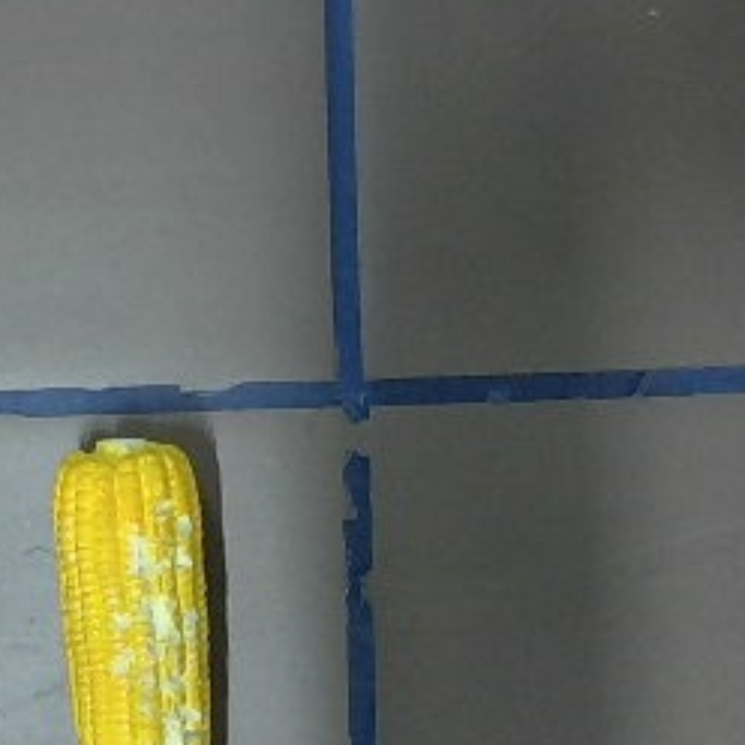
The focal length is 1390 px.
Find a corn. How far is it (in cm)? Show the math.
Location: (124, 497)
Edges: (74, 699), (209, 689)
Size in pixels = √((209 - 74)² + (699 - 689)²) = 135 px
Actual size ≈ 4.7 cm
Depth = focal length × actual size / size in pixels = 1390 × 4.7 / 135 = 48.4 cm
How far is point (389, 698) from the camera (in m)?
0.519
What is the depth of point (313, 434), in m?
0.511
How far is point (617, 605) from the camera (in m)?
0.512
